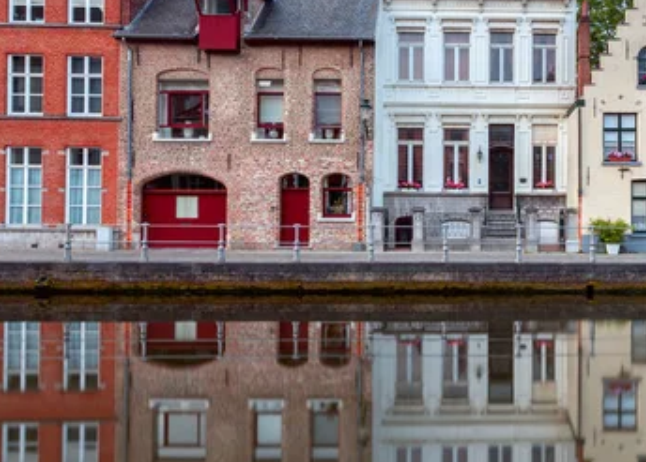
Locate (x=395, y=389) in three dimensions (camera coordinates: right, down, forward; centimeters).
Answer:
(77, 170, 923)

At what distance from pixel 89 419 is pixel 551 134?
2462cm

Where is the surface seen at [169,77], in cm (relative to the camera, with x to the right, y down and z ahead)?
(-511, -515, 2988)

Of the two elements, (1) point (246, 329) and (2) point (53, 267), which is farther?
(2) point (53, 267)

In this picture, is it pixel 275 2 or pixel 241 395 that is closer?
pixel 241 395

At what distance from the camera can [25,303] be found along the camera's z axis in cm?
1914

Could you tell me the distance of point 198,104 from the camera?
98.3 feet

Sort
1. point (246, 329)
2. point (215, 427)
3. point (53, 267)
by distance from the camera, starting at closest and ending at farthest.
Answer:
1. point (215, 427)
2. point (246, 329)
3. point (53, 267)

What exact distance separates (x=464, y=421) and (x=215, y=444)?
7.36ft

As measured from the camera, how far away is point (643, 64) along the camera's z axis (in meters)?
29.1

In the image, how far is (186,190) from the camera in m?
30.0

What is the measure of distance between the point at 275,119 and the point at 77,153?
6.72 m

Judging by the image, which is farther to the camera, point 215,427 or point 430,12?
point 430,12

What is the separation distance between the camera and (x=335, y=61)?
2922cm

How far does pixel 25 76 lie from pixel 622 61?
20261mm

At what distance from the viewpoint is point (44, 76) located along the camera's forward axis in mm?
30167

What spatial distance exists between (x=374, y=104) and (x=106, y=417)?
22311 millimetres

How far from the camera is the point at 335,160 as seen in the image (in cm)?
2907

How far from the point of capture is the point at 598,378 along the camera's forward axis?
31.9 ft

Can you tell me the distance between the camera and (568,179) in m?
29.5

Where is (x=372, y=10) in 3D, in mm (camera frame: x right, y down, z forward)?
(1703, -7493, 29536)

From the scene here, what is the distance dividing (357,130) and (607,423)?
866 inches

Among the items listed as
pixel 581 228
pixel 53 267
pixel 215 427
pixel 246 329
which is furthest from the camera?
pixel 581 228
